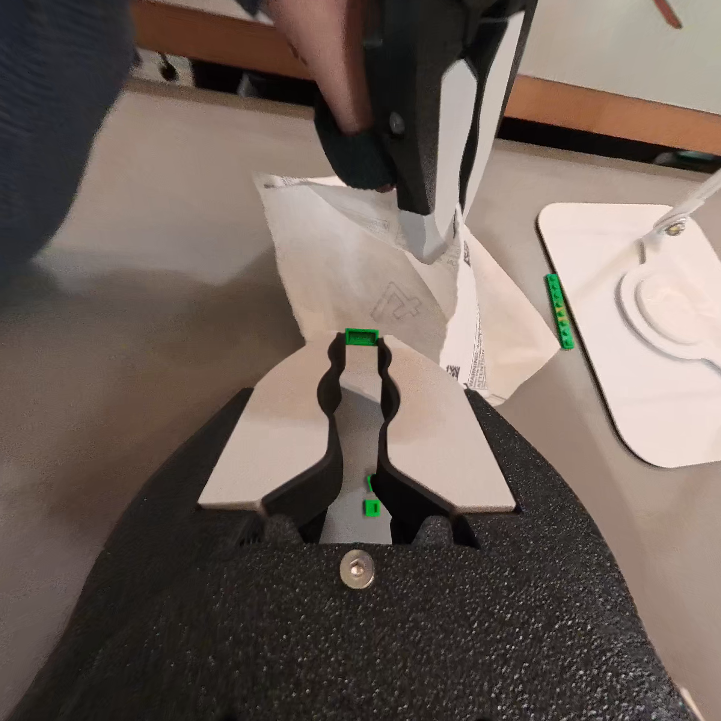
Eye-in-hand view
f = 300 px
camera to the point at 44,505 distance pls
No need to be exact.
15 centimeters

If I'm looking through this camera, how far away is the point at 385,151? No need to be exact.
11 centimeters

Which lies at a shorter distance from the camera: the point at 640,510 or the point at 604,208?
the point at 640,510

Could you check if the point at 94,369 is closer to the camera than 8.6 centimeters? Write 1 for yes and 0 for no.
0

